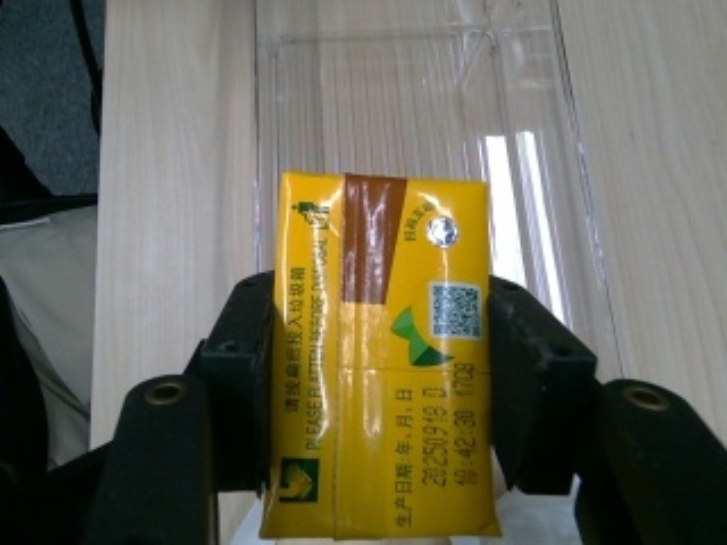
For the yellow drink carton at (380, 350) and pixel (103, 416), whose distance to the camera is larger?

Pixel (103, 416).

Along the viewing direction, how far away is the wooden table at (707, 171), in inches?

Approximately 13 inches.

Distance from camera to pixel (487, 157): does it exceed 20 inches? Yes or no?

No.

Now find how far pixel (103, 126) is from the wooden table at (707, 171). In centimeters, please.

Approximately 39 centimeters.

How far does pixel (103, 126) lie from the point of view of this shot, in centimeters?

Approximately 31 centimeters.

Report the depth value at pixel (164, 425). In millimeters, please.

Approximately 58 millimeters.

